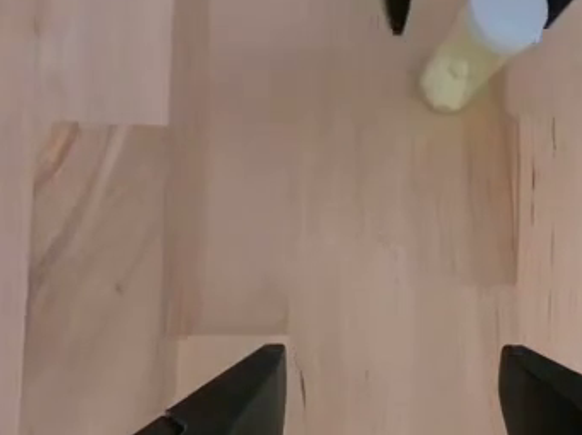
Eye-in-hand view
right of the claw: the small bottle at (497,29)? Yes.
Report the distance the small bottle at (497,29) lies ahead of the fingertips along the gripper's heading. 3.5 in.
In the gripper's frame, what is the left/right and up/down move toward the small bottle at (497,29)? 1.4 in right; 2.6 in up.
